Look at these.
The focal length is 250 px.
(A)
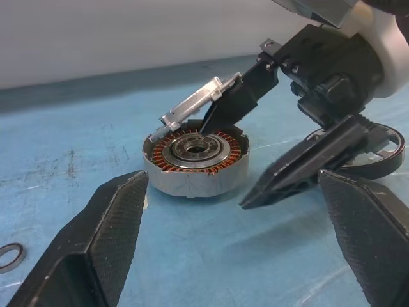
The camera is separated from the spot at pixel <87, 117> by 36 cm.
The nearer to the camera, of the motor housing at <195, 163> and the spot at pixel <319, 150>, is the spot at pixel <319, 150>.
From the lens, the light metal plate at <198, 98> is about 18 cm away.
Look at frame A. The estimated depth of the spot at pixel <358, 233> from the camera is 8 cm.
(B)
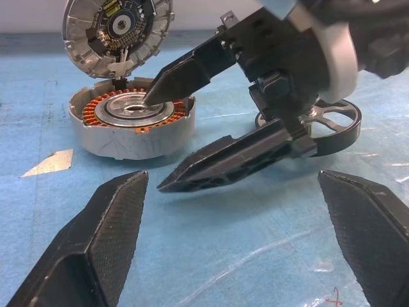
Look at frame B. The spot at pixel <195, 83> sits 18 cm from the camera.
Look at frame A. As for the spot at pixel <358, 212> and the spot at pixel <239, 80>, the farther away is the spot at pixel <239, 80>.
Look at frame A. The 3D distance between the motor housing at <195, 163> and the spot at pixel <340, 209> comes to 13 cm.
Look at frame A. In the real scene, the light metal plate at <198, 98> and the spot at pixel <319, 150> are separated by 9 cm, point to point.
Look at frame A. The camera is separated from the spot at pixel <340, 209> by 9 cm.
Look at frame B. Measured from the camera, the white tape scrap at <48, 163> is 18 cm away.
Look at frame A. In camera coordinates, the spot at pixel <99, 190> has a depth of 8 cm.
